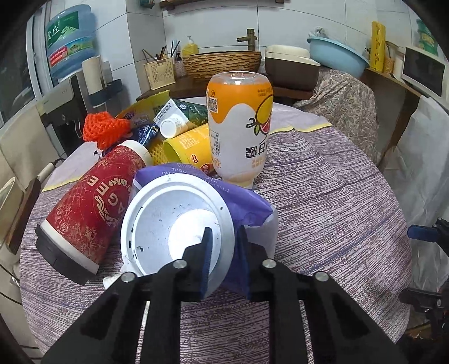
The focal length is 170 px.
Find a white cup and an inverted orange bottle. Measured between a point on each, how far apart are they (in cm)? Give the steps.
White cup: pixel (177, 224), depth ≈ 14.8 cm
Inverted orange bottle: pixel (241, 126), depth ≈ 13.3 cm
Gap across the image ≈ 10.0 cm
Depth gap = 14.8 - 13.3 = 1.5 cm
Straight-line distance = √(gap across the image² + depth gap²) = √(10.0² + 1.5²) = 10.1 cm
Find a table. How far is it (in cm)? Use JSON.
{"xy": [337, 210], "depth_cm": 19.3}
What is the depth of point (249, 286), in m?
0.066
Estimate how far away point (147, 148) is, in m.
0.253
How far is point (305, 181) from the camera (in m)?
0.229
